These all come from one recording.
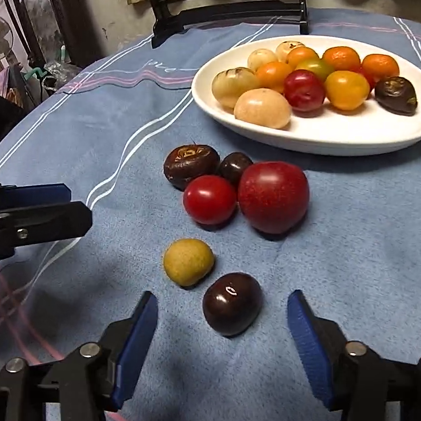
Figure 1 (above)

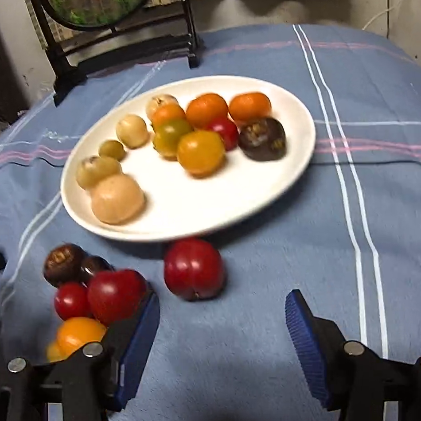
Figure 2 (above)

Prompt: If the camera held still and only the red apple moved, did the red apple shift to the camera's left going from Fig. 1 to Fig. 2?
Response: yes

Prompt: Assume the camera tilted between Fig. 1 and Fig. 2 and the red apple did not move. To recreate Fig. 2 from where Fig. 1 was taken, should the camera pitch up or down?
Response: up

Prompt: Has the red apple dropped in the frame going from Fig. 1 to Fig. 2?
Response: yes

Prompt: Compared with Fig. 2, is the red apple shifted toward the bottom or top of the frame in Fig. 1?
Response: top

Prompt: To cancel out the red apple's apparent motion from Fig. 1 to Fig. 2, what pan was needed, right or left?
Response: left

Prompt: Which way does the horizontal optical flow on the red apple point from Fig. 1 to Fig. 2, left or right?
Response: left

